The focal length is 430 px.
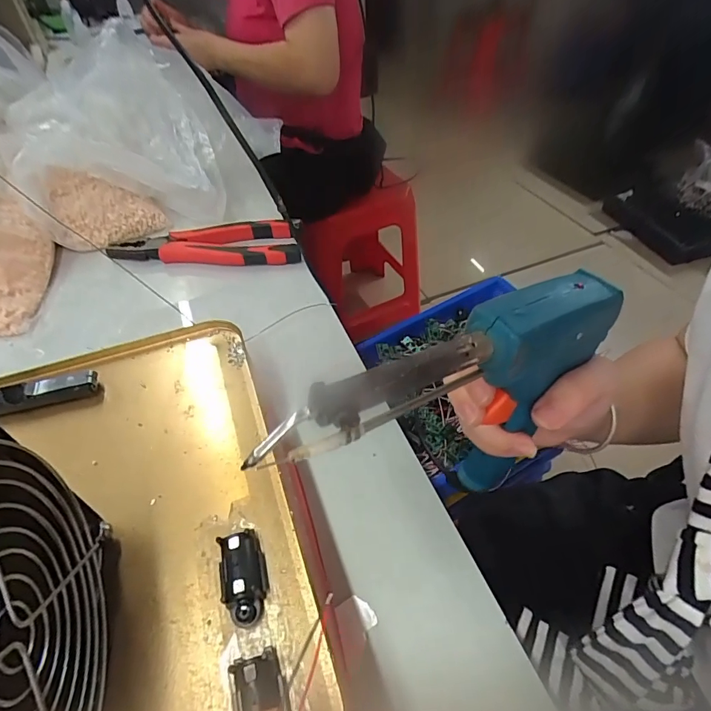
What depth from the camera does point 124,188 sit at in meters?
0.481

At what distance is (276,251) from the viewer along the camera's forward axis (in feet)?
1.403

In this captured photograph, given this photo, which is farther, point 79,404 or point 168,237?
point 168,237

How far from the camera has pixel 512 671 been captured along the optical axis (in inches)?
8.88

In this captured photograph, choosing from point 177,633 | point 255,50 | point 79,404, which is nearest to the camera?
point 177,633

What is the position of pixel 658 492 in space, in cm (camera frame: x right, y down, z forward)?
(27.7, 12.5, 39.5)

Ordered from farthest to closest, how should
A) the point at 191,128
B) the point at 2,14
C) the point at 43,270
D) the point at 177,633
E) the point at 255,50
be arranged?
1. the point at 2,14
2. the point at 255,50
3. the point at 191,128
4. the point at 43,270
5. the point at 177,633

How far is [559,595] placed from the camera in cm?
36.2

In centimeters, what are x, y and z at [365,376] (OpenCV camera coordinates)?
(0.4, 0.8, 15.2)

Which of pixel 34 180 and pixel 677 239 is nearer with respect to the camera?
pixel 34 180

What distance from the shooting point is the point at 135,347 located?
279 mm

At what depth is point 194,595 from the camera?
0.184 meters

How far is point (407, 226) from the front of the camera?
126.1cm

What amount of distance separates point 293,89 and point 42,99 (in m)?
0.544

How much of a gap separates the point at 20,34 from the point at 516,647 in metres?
1.299

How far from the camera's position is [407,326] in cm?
68.0

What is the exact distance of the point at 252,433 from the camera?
0.235 m

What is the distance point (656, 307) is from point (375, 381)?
1.943m

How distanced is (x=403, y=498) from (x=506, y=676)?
0.102 meters

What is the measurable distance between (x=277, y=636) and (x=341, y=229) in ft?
3.467

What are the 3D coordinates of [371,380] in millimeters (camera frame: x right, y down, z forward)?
(6, 9, 152)

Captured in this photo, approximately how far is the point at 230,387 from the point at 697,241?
2068 millimetres

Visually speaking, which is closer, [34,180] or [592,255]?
[34,180]
